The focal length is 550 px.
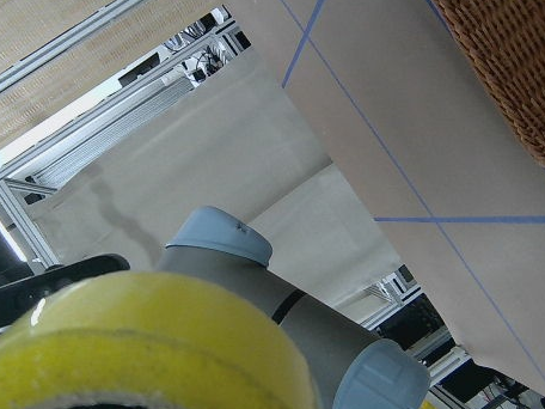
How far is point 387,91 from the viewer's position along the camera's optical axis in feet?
2.68

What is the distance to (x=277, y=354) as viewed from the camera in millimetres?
119

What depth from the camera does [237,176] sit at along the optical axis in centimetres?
177.3

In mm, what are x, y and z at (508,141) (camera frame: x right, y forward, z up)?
(264, 625, 71)

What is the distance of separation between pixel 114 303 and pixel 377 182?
1086 mm

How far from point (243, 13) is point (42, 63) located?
0.55 meters

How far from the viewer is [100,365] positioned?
10.3cm

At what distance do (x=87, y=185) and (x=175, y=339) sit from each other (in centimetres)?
175.3

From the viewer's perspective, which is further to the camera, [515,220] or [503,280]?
[503,280]

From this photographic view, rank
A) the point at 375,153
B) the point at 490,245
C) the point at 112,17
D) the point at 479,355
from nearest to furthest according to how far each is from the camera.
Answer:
the point at 490,245
the point at 375,153
the point at 479,355
the point at 112,17

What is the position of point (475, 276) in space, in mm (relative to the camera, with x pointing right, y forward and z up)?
(358, 990, -128)

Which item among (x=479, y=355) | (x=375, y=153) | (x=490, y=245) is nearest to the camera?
(x=490, y=245)

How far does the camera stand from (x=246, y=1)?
118.9cm

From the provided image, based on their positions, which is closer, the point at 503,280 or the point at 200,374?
the point at 200,374

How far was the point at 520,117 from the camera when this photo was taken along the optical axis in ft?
1.61

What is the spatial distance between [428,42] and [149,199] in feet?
4.20

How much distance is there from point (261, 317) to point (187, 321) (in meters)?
0.02

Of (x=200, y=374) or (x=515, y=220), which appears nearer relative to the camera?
(x=200, y=374)

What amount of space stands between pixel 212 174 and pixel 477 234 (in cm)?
104.7

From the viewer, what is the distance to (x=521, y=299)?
0.87 meters

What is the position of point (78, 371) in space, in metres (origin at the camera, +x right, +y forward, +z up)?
(-0.036, 0.103, -0.031)

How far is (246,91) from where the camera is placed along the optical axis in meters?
1.73

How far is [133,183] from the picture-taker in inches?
69.31
